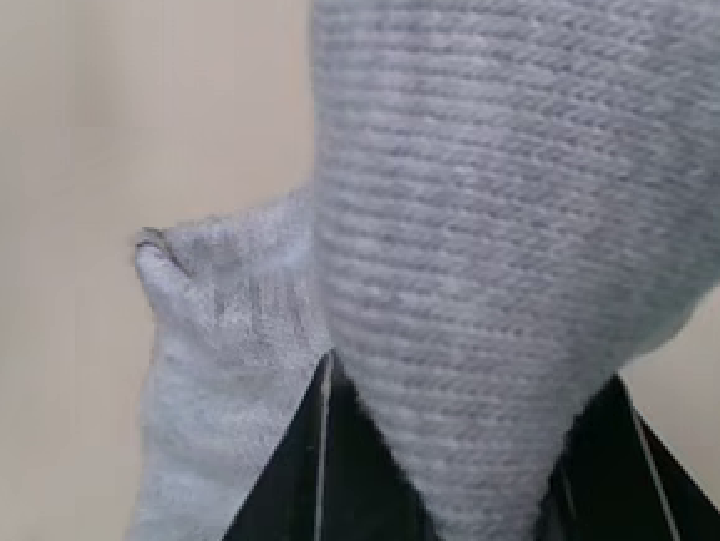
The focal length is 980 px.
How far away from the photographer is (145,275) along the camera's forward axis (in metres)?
0.129

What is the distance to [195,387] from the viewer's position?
0.123 metres

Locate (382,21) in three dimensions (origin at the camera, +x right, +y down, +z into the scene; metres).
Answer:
(0.001, -0.016, 0.062)

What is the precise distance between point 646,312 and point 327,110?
0.026m

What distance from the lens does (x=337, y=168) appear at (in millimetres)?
65

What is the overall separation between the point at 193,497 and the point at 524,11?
0.084 meters

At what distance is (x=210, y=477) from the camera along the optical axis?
12.0 centimetres

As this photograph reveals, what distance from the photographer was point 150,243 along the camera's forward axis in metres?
0.130

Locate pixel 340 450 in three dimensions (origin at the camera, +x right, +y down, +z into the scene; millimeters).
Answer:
(-1, 12, 64)

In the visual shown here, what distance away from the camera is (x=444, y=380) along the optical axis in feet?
0.201

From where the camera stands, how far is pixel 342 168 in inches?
2.55

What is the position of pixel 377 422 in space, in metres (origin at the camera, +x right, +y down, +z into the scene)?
(0.001, 0.010, 0.065)

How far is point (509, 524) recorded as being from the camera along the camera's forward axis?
0.063 m

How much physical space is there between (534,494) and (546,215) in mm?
19

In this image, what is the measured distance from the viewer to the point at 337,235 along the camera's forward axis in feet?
0.213
